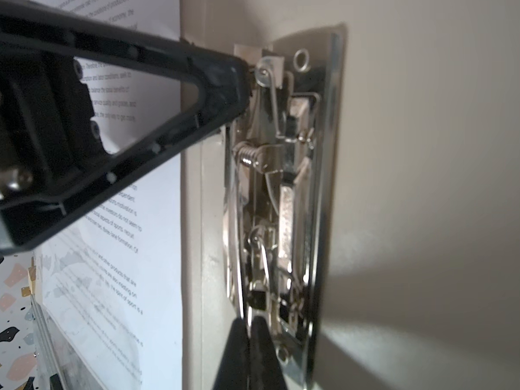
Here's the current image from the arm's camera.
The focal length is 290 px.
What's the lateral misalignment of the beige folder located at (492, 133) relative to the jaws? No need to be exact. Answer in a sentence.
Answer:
Relative to the jaws, the side-to-side position of the beige folder located at (492, 133) is 44 millimetres to the right.
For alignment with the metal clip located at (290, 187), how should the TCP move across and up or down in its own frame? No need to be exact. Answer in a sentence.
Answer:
The lateral and vertical move bringing the gripper in line with the metal clip located at (290, 187) is 13 millimetres to the right and 44 millimetres up.
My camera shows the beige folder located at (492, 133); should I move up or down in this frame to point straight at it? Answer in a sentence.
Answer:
Aiming the end effector at the beige folder located at (492, 133) requires, in the camera image, a move up.
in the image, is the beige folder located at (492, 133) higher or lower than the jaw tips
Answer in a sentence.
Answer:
The beige folder located at (492, 133) is higher in the image.
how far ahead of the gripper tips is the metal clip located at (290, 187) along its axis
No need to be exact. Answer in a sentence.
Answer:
Along the tool axis, the metal clip located at (290, 187) sits beyond the tool tip by 11 millimetres.
